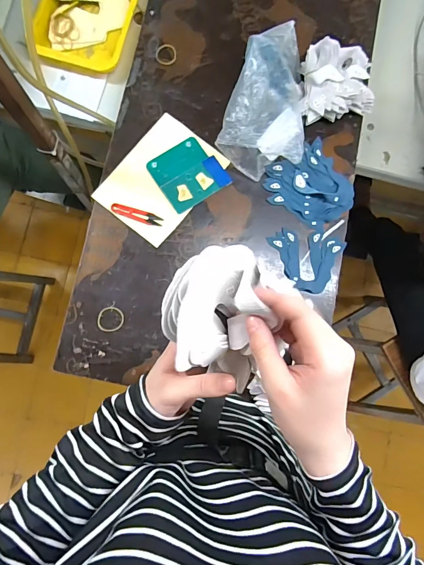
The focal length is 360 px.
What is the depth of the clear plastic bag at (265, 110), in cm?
70.0
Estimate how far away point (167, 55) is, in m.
0.732
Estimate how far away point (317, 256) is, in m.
0.706
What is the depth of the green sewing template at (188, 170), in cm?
71.0
